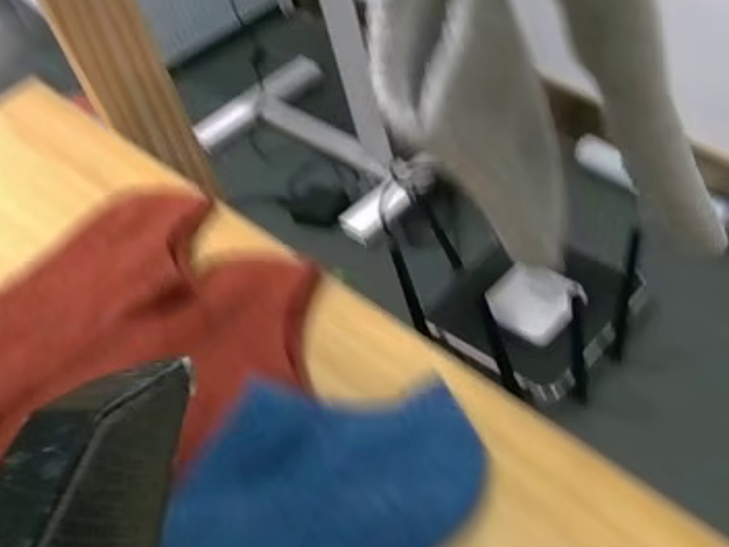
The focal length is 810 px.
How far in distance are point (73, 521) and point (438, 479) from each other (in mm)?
225

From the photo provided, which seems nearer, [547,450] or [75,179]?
[547,450]

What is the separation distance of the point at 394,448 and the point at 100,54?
0.982 ft

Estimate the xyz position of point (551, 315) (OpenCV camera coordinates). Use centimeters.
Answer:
(26.6, 6.0, 113.9)

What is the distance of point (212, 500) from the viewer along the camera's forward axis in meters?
0.284

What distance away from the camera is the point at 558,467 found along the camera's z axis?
0.283 meters

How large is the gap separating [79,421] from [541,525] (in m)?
0.222

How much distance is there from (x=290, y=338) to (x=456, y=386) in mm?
70

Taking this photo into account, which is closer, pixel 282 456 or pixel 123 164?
pixel 282 456

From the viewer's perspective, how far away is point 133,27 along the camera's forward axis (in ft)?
1.507

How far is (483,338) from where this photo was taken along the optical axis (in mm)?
1084

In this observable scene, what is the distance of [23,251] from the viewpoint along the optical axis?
1.421 feet

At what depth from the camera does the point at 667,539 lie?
257 millimetres

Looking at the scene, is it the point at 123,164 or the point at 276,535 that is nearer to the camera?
the point at 276,535

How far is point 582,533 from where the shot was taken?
0.869 ft

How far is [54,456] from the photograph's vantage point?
0.073m

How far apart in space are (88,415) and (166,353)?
0.882ft

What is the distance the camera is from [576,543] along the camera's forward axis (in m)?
0.263

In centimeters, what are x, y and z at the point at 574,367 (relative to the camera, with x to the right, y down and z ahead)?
(27.8, 12.4, 105.7)

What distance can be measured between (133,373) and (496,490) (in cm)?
20.7

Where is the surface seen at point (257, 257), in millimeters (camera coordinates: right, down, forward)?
(-47, -7, 364)
